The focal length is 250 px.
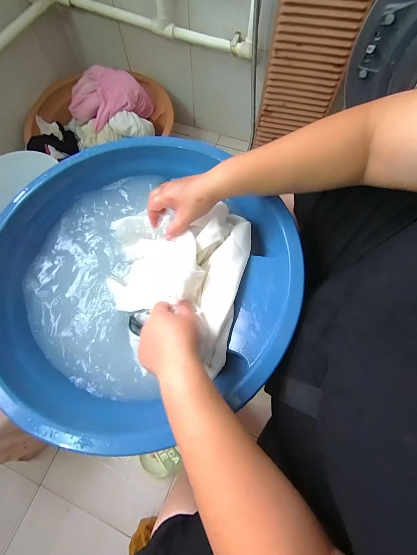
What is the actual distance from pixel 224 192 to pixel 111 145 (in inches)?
10.17

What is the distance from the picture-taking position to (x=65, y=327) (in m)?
0.421

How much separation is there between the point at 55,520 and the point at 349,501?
0.755 m

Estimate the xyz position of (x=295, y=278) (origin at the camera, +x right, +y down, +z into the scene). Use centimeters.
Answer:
(12.2, 0.2, 35.7)

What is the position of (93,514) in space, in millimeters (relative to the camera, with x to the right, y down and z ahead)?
(-282, 579, 622)

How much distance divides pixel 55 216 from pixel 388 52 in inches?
27.33

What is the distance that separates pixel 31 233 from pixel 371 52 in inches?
28.39

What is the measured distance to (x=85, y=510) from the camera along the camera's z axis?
0.625 metres

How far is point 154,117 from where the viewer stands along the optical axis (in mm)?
915

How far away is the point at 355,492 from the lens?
0.201 m

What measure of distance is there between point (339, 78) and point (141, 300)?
73.8 centimetres

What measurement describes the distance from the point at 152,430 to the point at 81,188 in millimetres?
436

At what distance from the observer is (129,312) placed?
16.47 inches

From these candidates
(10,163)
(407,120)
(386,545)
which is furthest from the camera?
(10,163)

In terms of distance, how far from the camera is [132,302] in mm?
424

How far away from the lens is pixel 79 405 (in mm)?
353

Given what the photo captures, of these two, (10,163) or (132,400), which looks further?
(10,163)

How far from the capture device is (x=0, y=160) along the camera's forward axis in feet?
2.073

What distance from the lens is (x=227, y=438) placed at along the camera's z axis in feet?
0.748

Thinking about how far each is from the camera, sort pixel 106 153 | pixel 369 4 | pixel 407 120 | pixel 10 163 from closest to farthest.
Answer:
pixel 407 120 < pixel 106 153 < pixel 369 4 < pixel 10 163

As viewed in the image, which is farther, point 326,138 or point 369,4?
point 369,4

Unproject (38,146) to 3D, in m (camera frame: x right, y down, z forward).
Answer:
(-0.536, -0.414, 0.802)

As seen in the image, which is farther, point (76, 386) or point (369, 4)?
point (369, 4)
